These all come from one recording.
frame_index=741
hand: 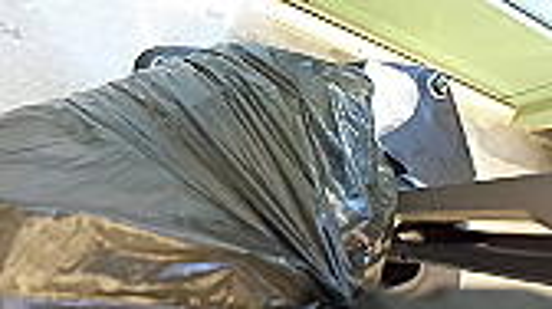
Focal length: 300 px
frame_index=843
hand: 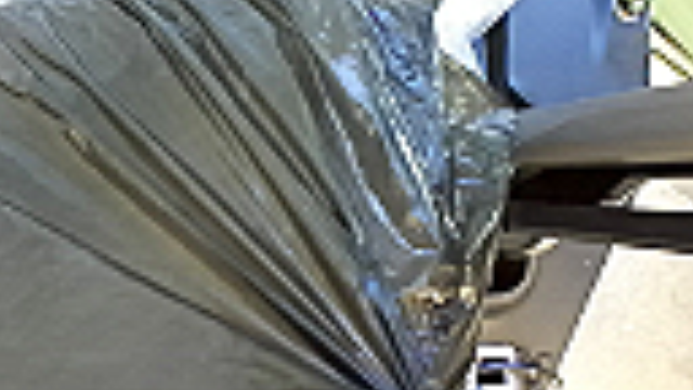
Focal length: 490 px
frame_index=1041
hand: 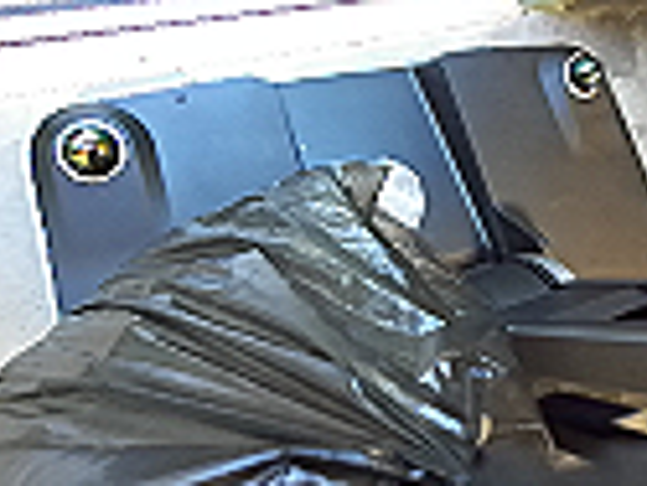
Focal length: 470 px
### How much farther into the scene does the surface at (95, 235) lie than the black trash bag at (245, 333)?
My estimate is 25.4 centimeters.

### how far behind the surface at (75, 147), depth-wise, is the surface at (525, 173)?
The surface at (525, 173) sits 11.1 centimeters further back.

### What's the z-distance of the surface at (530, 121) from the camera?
It's roughly 53.2 centimeters from the lens.

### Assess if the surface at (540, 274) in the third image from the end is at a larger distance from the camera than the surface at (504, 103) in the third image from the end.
No.

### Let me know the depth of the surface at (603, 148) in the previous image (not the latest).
Close to 25.1 centimeters.

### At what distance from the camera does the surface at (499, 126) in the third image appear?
Approximately 52.1 centimeters.

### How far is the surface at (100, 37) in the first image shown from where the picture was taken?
Somewhere near 69.4 centimeters.

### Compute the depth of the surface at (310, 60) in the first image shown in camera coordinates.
Maybe 18.3 centimeters.

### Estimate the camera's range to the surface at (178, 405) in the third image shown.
It's roughly 13.9 centimeters from the lens.

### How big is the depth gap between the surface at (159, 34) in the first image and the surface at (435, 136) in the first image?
It's 13.4 centimeters deeper.

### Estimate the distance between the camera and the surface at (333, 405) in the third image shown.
Around 15.2 centimeters.

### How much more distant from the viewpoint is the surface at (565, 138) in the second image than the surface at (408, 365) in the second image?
14.6 centimeters behind.

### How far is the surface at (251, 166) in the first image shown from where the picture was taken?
It's about 13.6 centimeters away.

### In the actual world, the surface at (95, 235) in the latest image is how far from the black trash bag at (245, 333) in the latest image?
30.4 centimeters

